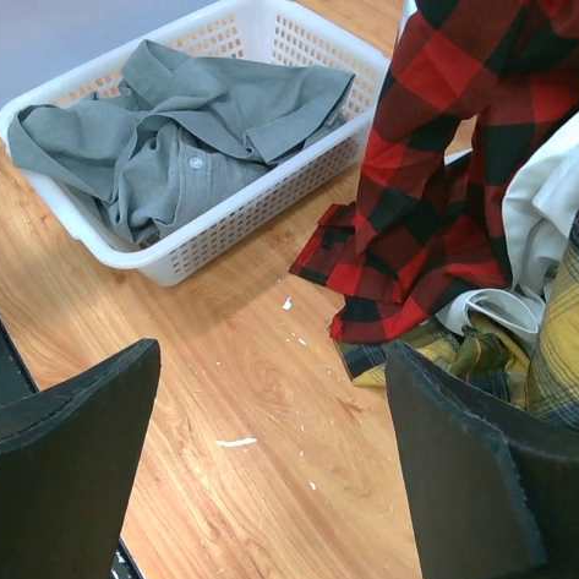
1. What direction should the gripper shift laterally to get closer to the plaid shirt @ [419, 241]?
Right.
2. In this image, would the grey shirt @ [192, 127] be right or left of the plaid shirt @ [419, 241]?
Left.
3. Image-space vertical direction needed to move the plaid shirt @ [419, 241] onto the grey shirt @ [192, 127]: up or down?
Up.
